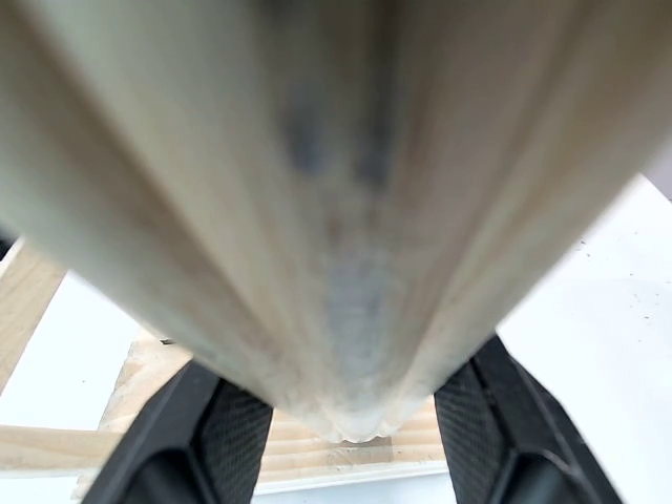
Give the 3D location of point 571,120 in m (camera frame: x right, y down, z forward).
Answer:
(0.029, -0.021, 0.042)

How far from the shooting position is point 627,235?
0.275m

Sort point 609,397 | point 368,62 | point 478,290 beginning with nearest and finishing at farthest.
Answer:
point 368,62 → point 478,290 → point 609,397

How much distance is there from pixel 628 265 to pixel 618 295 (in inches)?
1.31

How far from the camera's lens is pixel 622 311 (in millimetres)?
239

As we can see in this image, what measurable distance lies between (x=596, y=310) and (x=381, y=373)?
0.253 metres

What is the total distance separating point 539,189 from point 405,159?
2.1 centimetres

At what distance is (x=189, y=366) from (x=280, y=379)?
0.019 m

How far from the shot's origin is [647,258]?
0.259 meters

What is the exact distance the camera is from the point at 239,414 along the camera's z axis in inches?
2.70

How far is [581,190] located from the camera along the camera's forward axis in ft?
0.155

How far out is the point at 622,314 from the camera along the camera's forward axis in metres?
0.237

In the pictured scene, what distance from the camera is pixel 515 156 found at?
43 millimetres

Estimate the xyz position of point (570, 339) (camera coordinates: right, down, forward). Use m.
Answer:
(0.164, 0.046, 0.234)

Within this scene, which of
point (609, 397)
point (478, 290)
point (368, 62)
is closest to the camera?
point (368, 62)

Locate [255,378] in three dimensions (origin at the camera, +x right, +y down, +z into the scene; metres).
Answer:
(-0.020, 0.022, 0.068)

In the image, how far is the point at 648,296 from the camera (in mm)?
242

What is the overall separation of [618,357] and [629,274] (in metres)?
0.077

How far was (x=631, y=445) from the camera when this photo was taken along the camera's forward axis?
0.190 m

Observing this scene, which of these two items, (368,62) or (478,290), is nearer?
(368,62)

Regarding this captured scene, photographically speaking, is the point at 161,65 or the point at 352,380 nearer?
the point at 161,65

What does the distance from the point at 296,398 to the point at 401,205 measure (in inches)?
2.09

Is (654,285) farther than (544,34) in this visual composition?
Yes
